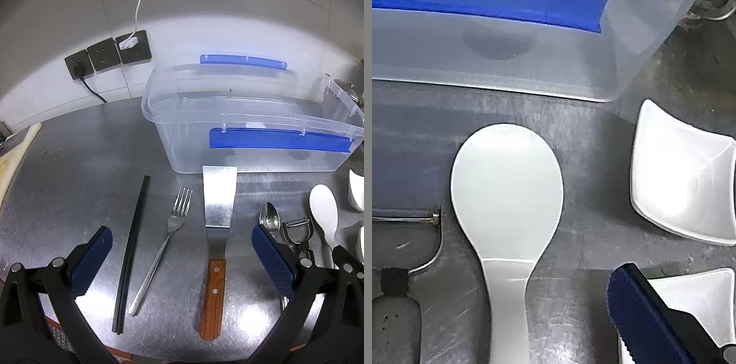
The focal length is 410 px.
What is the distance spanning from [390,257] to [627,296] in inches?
6.27

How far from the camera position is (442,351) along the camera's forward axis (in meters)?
0.202

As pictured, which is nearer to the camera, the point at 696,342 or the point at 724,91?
the point at 696,342

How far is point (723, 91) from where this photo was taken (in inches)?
13.07

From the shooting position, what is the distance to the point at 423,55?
0.235 metres

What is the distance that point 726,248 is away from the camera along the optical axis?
263 millimetres

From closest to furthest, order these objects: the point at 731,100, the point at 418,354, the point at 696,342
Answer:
1. the point at 696,342
2. the point at 418,354
3. the point at 731,100

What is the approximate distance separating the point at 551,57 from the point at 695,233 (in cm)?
14.3

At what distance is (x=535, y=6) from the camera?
18.9 centimetres

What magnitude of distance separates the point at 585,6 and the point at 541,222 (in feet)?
0.400

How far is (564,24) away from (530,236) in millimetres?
118

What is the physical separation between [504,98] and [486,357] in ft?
0.545

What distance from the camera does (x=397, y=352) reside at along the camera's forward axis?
194 millimetres

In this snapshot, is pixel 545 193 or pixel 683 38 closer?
pixel 545 193

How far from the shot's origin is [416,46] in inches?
8.94

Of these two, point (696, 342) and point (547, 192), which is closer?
point (696, 342)

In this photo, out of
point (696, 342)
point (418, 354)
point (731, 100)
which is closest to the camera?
point (696, 342)

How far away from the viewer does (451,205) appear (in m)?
0.237

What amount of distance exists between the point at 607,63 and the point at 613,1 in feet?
0.183

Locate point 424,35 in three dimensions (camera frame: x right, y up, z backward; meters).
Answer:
(-0.072, 0.085, -0.216)

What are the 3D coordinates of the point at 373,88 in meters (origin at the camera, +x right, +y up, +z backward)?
(-0.122, 0.064, -0.254)

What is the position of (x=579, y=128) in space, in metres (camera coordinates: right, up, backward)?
(0.018, 0.035, -0.274)

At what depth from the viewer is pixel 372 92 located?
25.4cm
